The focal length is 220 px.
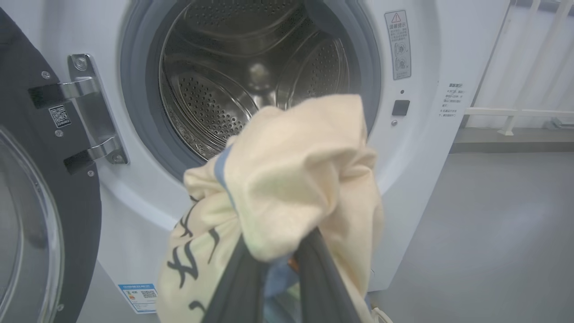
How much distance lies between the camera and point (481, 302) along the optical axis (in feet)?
1.766

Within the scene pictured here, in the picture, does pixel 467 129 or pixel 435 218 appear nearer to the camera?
pixel 435 218

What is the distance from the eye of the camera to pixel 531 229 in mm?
761

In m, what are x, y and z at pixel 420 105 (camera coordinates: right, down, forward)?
(0.188, -0.099, 0.310)

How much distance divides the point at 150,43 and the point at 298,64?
419mm

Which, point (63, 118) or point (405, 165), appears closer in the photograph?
point (63, 118)

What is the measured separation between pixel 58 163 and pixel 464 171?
145.5 cm

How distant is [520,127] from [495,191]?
0.921 meters

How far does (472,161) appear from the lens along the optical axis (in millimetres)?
1217

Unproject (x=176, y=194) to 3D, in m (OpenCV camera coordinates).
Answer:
(-0.176, 0.033, 0.345)

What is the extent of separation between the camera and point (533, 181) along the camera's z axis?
1040 millimetres

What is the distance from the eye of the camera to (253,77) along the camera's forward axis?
593 millimetres

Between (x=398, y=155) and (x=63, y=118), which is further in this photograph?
(x=398, y=155)

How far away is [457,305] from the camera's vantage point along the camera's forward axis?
0.533 metres

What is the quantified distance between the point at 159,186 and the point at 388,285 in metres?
0.543

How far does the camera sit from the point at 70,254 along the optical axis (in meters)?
0.230

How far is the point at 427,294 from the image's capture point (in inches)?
21.93
